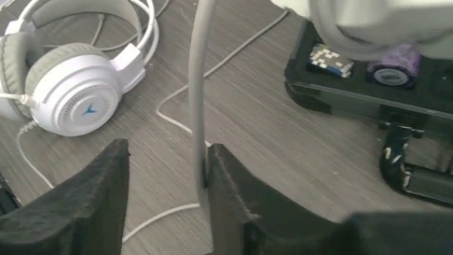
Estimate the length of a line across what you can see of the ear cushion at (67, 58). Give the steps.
True size ≈ 7.5 cm
Edges: (25, 80), (92, 46)
Apparent size = √((92 - 25)² + (80 - 46)²) = 75 px
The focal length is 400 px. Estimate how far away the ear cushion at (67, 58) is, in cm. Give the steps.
Depth = focal length × true size / apparent size = 400 × 7.5 / 75 = 40.0 cm
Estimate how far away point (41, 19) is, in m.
0.518
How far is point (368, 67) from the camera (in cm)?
35.7
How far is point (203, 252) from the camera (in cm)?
37.1
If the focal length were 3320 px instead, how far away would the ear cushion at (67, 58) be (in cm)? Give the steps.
Depth = focal length × true size / apparent size = 3320 × 7.5 / 75 = 332.0 cm
